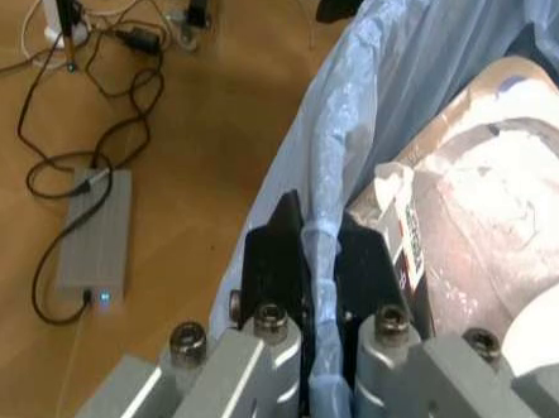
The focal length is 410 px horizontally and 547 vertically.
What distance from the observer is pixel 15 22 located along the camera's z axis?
125.5cm

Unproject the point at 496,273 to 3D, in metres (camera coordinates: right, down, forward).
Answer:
(0.082, 0.018, 0.156)

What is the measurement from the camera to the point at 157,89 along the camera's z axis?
49.01 inches

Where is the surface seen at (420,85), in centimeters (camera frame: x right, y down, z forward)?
(5.8, -3.8, 16.9)

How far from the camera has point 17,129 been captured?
3.496 feet

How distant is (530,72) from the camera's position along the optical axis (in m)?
0.171

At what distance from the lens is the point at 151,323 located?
89.6cm

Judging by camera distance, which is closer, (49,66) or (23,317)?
(23,317)

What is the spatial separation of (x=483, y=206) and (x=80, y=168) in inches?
42.17

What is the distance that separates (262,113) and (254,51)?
0.235 meters

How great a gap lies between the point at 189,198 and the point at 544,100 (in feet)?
3.187

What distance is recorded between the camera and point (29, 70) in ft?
3.850

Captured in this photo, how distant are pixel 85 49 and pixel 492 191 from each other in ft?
4.403

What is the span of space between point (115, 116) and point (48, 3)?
13.23 inches

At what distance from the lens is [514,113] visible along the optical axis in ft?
0.547

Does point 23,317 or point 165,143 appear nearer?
point 23,317

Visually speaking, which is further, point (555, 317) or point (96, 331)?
point (96, 331)

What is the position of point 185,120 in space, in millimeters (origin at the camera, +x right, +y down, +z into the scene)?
(-277, -194, 1204)

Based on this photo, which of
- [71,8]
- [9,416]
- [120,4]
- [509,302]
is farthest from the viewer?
[120,4]

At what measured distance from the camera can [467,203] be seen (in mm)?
161

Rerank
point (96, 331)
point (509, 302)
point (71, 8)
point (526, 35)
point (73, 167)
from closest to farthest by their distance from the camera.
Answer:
1. point (509, 302)
2. point (526, 35)
3. point (96, 331)
4. point (73, 167)
5. point (71, 8)

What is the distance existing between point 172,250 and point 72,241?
22.1 cm

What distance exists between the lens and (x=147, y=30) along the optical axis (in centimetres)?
133.4
